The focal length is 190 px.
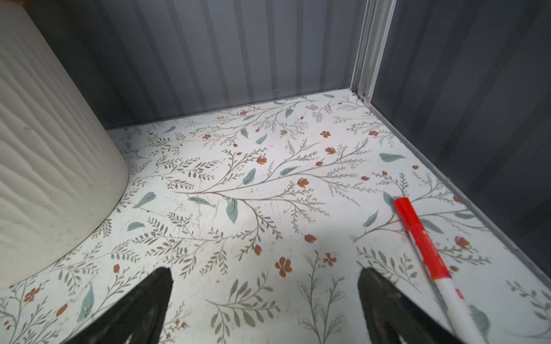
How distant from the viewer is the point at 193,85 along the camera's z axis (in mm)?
425

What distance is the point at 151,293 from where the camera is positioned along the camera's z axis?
0.074m

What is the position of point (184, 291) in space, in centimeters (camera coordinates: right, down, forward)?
(-7.8, 11.1, 18.6)

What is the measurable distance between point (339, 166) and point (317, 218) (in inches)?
3.42

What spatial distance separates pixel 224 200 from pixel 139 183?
0.476 feet

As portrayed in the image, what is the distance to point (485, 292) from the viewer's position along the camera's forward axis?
158 millimetres

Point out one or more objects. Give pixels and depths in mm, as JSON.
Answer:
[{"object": "red marker", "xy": [423, 244], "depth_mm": 177}]

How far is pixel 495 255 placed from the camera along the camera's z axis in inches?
6.93

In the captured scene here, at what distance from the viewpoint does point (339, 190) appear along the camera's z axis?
0.244 metres

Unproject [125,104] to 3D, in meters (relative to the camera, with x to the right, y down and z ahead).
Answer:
(-0.314, -0.133, 0.434)

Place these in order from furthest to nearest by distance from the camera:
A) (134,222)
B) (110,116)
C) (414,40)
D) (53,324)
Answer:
(110,116) > (414,40) > (134,222) > (53,324)

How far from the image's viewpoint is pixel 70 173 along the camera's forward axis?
211 millimetres

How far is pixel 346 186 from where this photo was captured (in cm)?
24.8

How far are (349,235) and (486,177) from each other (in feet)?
0.640

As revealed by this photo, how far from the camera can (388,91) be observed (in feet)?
1.254

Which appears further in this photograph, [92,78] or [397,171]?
[92,78]

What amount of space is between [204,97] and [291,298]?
1.352ft

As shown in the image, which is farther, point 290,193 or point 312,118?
point 312,118
